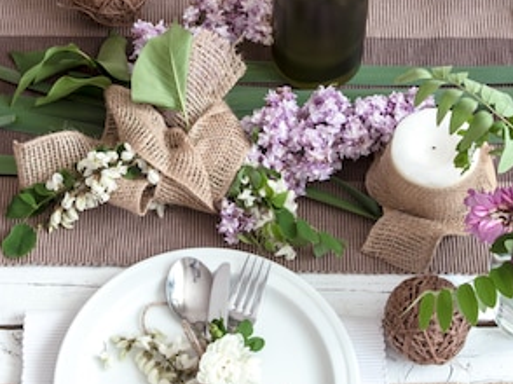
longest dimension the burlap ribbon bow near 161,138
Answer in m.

Maybe 0.2 m.

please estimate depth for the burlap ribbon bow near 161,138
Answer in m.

1.6 m or so.

